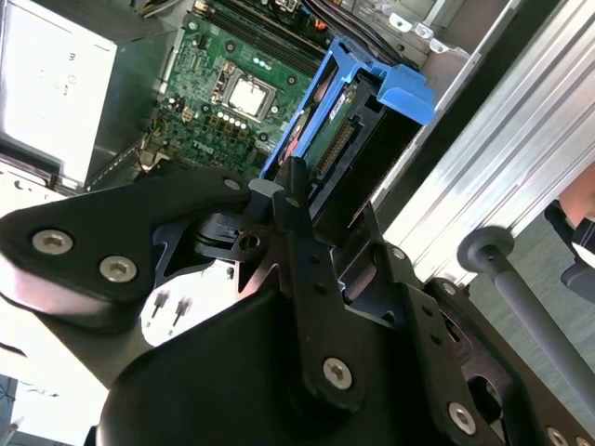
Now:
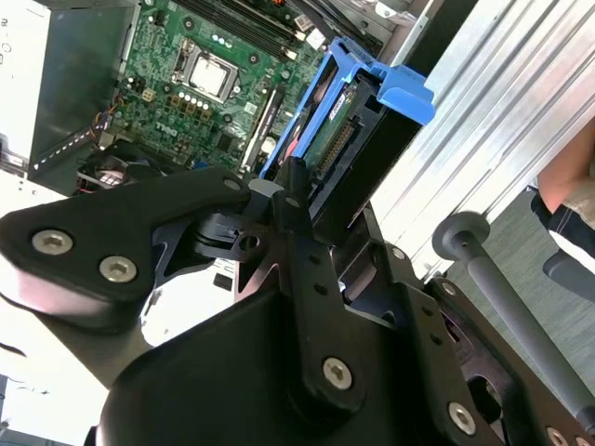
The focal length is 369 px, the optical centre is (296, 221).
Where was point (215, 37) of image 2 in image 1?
[255, 60]
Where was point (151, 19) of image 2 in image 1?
[194, 42]
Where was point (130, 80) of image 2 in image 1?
[171, 101]
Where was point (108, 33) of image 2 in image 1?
[154, 58]
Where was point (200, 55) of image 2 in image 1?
[240, 77]
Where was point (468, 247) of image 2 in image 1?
[494, 261]
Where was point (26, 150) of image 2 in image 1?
[82, 175]
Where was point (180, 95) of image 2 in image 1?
[219, 115]
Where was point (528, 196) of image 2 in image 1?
hidden
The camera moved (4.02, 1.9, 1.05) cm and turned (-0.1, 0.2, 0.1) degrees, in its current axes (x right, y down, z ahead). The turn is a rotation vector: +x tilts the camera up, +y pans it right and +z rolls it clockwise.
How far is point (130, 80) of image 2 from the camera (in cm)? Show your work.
Match in image 1: (171, 101)
Lens distortion: small
Corrected for the turn = (171, 101) rotated by (0.1, -0.2, -0.1) degrees = (169, 100)
Disparity in x = 169 − 130 = 39 px
Pixels from centre = 169 − 296 = -127 px
Depth = (focal length × move right − pixels from centre × move ahead) / disparity = (369 × 4.02 − (-127) × 1.05) / 39 = (1483.38 − (-133.35)) / 39 = 1616.73 / 39 = 41.5 cm
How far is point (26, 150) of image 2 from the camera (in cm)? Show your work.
Match in image 1: (82, 175)
Lens distortion: small
Corrected for the turn = (82, 175) rotated by (0.1, -0.2, -0.1) degrees = (80, 175)
Disparity in x = 80 − 26 = 54 px
Pixels from centre = 80 − 296 = -216 px
Depth = (focal length × move right − pixels from centre × move ahead) / disparity = (369 × 4.02 − (-216) × 1.05) / 54 = (1483.38 − (-226.8)) / 54 = 1710.18 / 54 = 31.7 cm
